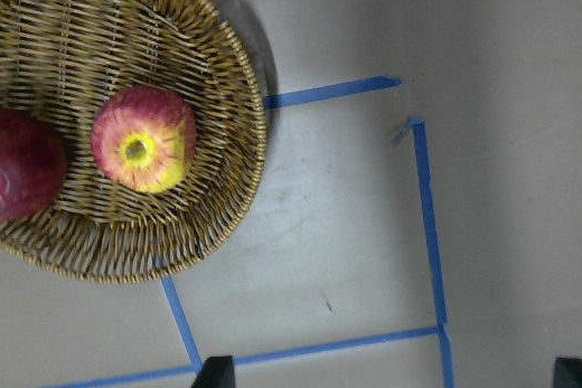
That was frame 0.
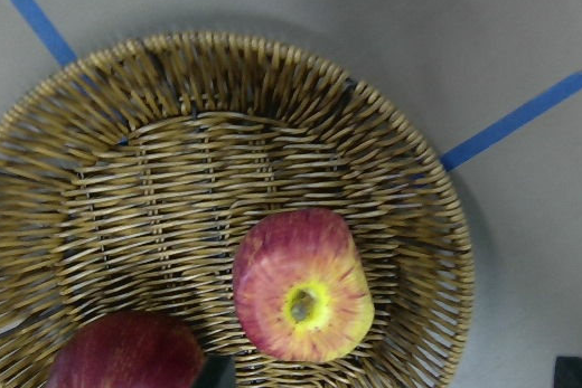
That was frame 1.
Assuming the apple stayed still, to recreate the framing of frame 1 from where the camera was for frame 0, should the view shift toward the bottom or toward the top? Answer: Toward the top.
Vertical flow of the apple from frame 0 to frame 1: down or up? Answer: Down.
